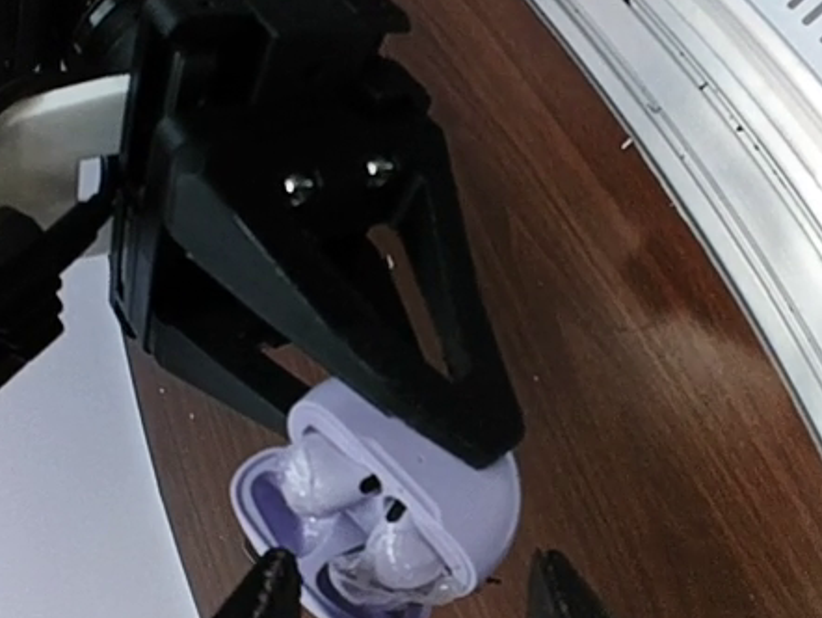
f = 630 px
1. How far sideways must you move the gripper to be aligned with the lavender charging case located at (462, 507)?
With respect to the gripper tips, the lateral displacement of the lavender charging case located at (462, 507) is 0.3 in right.
2. vertical distance from gripper axis to the lavender charging case located at (462, 507) (tool frame)?
To line the gripper up with the lavender charging case located at (462, 507) in its own frame, it must move 0.1 in up.
3. How much further along its pointing direction must the tool tip go to reach the level of the lavender charging case located at (462, 507)?
The along-axis distance from the fingertips to the lavender charging case located at (462, 507) works out to 0.6 in.
